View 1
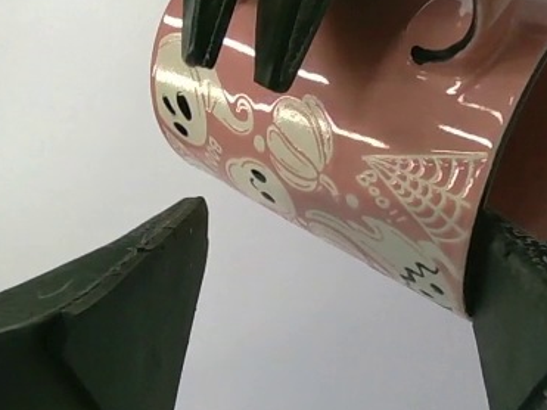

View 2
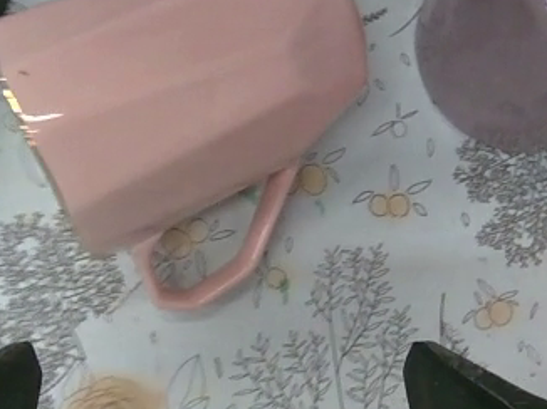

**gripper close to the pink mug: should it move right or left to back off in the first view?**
left

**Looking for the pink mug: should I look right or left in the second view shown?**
left

